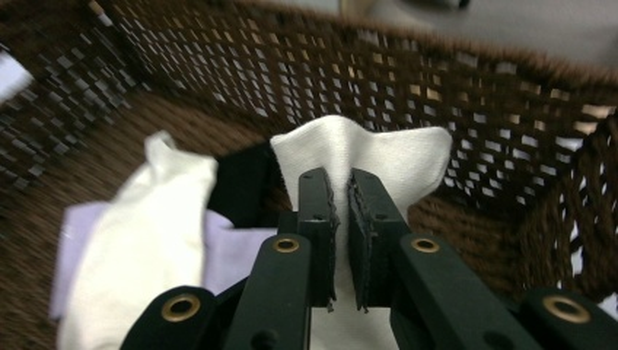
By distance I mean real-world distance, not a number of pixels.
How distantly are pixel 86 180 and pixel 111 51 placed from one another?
0.401 feet

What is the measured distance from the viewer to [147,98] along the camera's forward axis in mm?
325

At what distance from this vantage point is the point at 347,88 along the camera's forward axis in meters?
0.217

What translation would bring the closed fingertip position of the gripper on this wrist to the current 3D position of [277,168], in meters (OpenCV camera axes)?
(-0.031, -0.011, 0.118)

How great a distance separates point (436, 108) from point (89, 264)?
0.238m

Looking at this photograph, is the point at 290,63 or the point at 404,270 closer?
the point at 404,270

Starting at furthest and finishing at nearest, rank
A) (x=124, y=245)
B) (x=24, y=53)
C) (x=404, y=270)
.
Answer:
(x=24, y=53), (x=124, y=245), (x=404, y=270)

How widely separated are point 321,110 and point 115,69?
209mm

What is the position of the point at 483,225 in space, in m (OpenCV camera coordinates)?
(0.122, 0.035, 0.220)

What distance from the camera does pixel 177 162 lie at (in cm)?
23.0

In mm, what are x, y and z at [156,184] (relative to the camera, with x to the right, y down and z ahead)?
(-110, 7, 229)

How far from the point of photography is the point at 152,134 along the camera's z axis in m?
0.294

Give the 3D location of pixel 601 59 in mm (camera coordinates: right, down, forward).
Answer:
(1173, -463, 1263)

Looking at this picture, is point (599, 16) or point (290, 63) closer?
point (290, 63)

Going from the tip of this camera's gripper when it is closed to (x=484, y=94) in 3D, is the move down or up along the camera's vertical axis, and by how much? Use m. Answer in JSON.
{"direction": "up", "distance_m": 0.050}

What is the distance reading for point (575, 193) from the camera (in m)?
0.161

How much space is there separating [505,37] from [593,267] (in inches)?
62.17

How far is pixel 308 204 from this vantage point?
3.28 inches

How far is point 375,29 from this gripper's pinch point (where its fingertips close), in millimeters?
111

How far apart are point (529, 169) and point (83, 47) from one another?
1.157ft

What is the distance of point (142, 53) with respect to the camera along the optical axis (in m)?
0.306

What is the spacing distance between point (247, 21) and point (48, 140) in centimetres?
20.1

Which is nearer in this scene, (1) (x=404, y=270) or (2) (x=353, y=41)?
(1) (x=404, y=270)

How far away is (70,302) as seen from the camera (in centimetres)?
18.5

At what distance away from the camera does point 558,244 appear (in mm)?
162

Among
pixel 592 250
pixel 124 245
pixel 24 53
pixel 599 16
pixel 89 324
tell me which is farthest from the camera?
pixel 599 16

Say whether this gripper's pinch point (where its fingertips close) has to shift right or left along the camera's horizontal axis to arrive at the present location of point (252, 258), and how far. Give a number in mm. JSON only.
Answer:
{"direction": "left", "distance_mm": 43}
